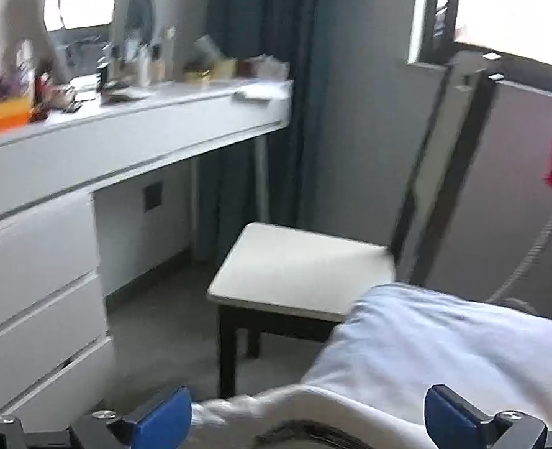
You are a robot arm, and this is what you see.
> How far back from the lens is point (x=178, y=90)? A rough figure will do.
1.2 metres
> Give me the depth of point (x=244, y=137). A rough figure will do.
1.3 metres
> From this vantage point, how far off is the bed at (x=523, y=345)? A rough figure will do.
0.4 metres
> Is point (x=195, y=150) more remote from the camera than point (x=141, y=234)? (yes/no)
No
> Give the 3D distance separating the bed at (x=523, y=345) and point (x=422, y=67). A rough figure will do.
1.3 metres
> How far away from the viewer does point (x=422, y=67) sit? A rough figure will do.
1.4 metres
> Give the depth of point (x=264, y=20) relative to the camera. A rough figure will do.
1.5 metres
